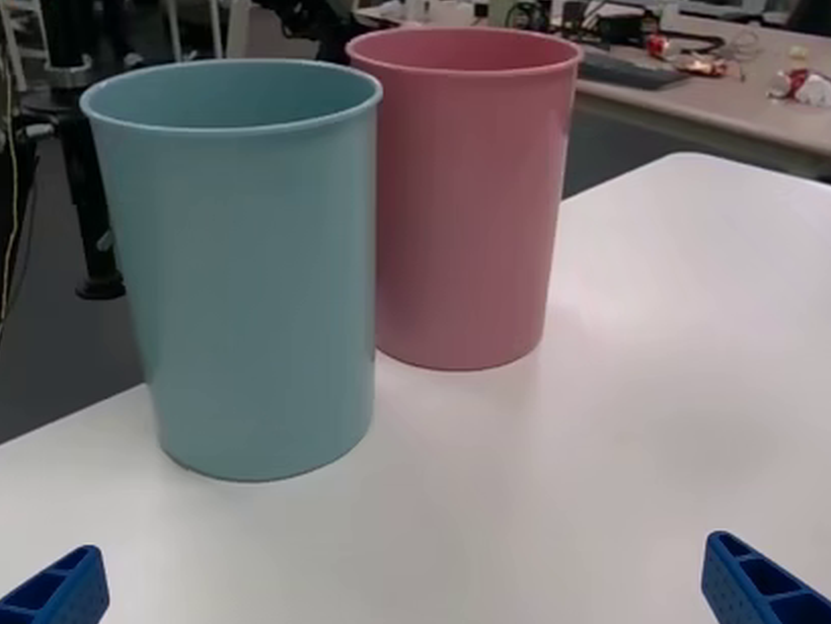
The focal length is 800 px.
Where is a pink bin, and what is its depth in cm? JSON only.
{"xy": [471, 152], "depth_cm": 51.1}
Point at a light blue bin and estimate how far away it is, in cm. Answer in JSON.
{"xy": [244, 234], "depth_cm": 40.3}
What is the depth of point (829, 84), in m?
1.690
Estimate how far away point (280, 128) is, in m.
0.382
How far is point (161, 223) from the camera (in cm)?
40.3
